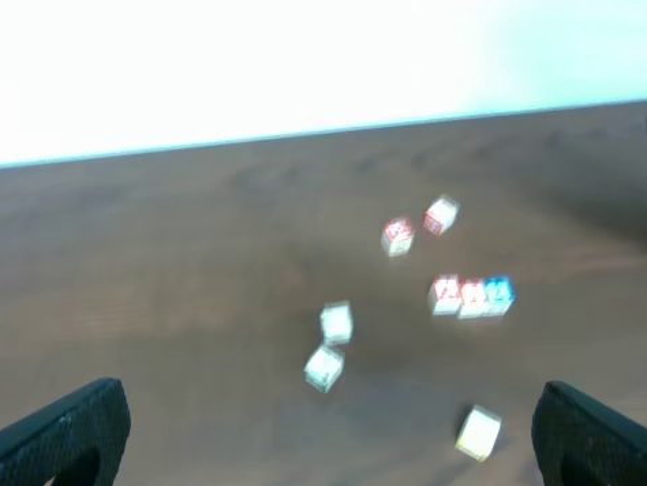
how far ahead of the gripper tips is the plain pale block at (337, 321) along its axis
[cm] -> Around 35.1 centimetres forward.
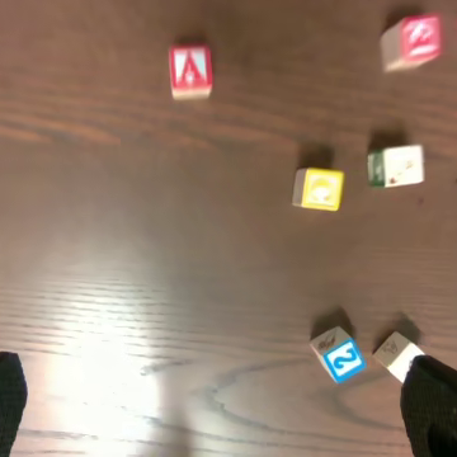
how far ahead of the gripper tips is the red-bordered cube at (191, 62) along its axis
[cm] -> Around 25.0 centimetres forward.
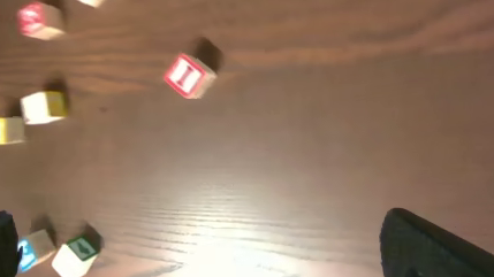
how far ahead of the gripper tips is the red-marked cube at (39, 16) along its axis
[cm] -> Around 32.8 centimetres forward.
